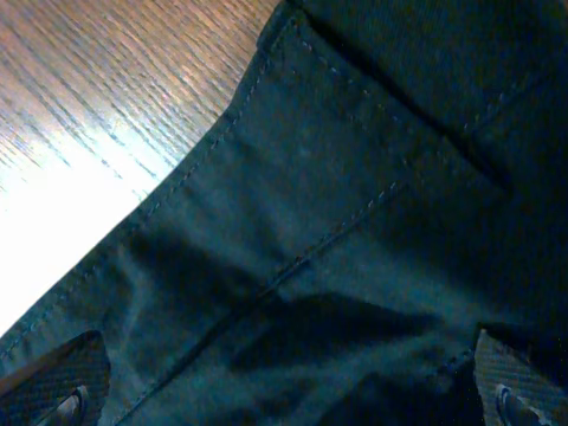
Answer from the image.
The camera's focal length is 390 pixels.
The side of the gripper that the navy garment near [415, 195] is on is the right.
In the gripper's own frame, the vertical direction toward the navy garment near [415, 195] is up.
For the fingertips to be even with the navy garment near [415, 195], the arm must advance 0.022 meters.
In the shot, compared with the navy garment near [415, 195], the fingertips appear lower.
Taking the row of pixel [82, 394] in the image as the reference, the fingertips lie above it.
